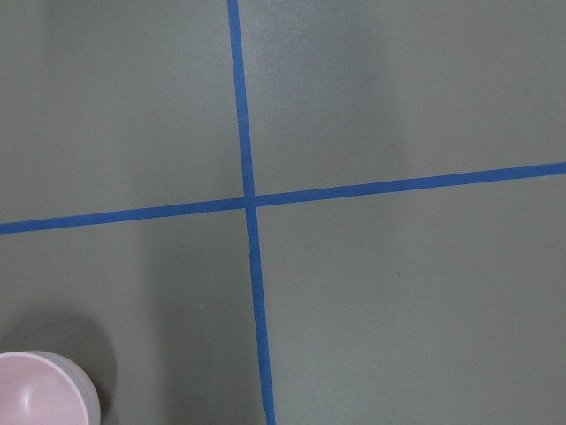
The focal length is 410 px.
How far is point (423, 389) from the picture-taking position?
35.5cm

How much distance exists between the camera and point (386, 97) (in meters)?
0.373

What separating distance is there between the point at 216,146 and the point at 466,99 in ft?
0.760

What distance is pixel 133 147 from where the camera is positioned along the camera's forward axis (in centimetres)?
38.2

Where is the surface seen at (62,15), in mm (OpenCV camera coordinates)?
(-215, -190, 395)

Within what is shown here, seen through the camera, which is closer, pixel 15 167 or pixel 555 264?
pixel 555 264

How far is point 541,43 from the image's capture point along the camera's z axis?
1.207ft

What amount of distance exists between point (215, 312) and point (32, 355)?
15.0 cm

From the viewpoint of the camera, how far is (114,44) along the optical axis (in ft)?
1.279

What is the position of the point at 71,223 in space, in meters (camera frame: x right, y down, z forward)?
(-0.198, 0.012, 0.381)

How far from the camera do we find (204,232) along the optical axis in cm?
37.4

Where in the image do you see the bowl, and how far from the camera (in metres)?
[40,393], 0.369 metres

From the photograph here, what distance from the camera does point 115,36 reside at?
0.390 meters

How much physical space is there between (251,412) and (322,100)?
11.32 inches

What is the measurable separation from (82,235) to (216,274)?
0.131 meters

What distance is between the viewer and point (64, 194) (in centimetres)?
38.3

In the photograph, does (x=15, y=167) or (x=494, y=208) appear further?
(x=15, y=167)
